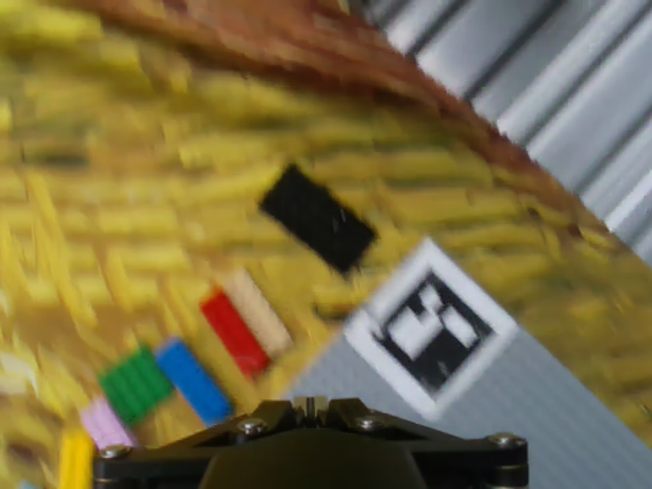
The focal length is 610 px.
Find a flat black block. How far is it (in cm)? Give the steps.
Position in the image: (317, 216)
Opposite edges: (274, 183), (363, 255)
Apparent size = √((363 - 274)² + (255 - 183)²) = 114 px
Real size ≈ 6.3 cm
Depth = focal length · real size / apparent size = 610 · 6.3 / 114 = 33.7 cm
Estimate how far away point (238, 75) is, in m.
0.330
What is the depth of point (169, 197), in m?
0.340
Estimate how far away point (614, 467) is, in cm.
33.0
